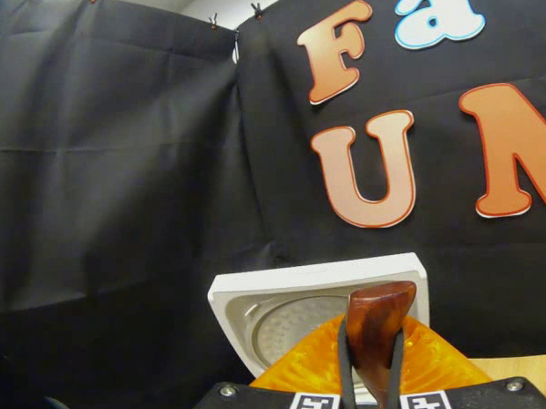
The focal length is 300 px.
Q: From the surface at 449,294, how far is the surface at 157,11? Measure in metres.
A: 1.402
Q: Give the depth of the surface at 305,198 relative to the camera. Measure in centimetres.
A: 89.1
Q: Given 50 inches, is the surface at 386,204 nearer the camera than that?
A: yes
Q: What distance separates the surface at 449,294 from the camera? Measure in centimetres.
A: 56.0
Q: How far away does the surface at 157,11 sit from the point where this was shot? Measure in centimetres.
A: 80.8
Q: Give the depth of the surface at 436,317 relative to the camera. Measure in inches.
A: 23.3
